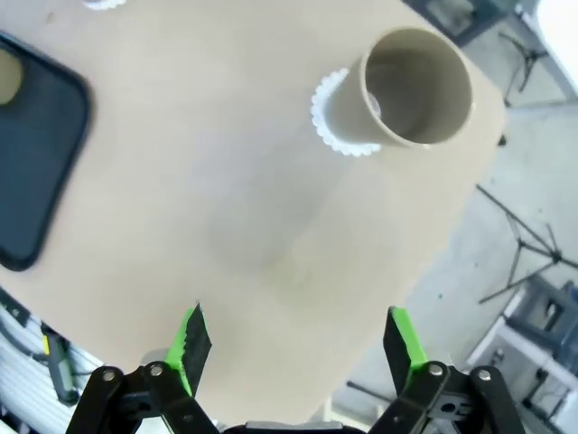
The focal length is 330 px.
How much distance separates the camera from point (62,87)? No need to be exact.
About 29 centimetres.
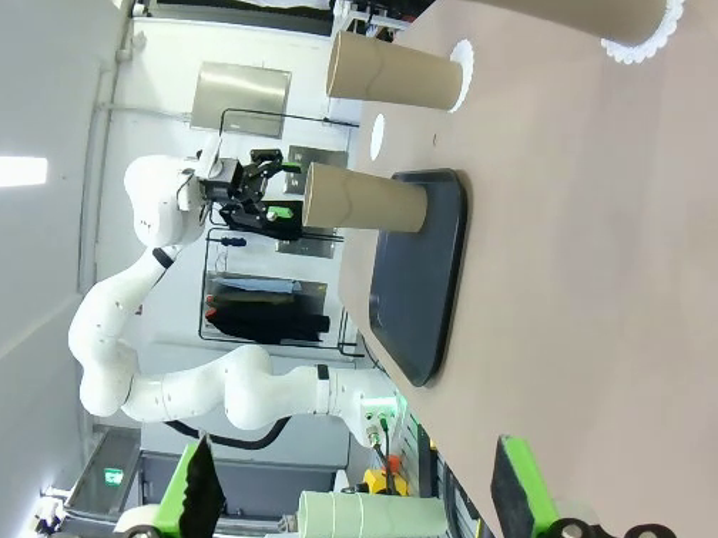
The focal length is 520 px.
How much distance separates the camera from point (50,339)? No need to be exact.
About 346 centimetres.
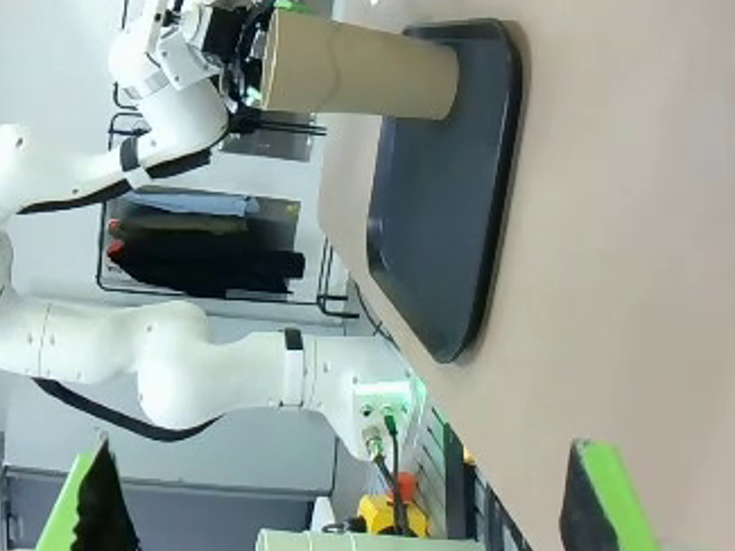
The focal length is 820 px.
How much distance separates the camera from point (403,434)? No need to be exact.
About 113 centimetres.
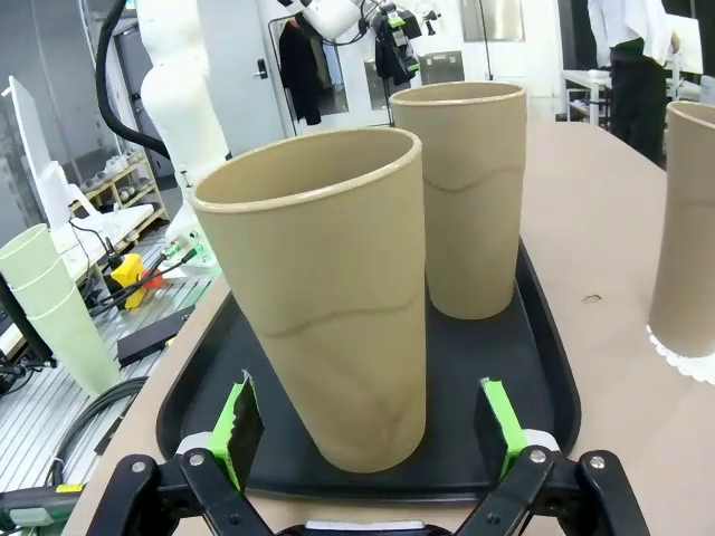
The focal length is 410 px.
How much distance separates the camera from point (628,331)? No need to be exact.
About 25 centimetres.
